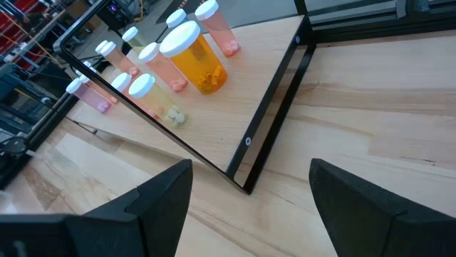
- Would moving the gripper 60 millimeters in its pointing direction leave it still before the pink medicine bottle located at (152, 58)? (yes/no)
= Yes
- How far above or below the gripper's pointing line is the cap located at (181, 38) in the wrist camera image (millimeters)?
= 57 up
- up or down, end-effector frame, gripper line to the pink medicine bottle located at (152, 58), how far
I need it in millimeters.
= 39 up
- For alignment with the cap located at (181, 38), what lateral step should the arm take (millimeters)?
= 49 to the left
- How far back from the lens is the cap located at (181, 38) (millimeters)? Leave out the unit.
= 197
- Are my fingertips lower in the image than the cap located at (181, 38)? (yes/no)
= Yes
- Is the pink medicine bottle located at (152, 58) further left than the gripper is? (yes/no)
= Yes
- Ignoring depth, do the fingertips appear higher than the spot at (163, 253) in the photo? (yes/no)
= Yes
